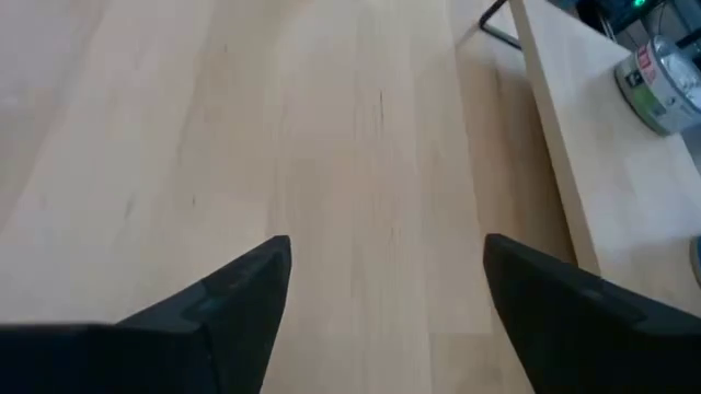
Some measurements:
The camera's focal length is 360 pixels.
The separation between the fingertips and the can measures 333 mm.
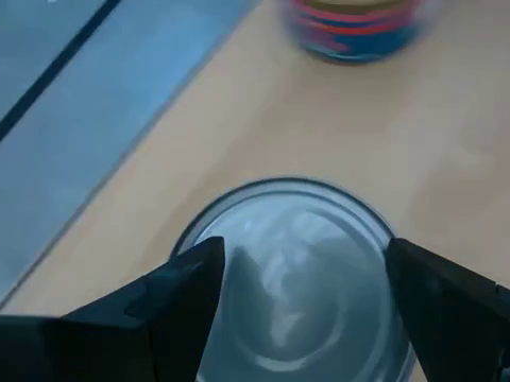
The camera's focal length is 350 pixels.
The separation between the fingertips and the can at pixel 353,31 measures 102 mm.
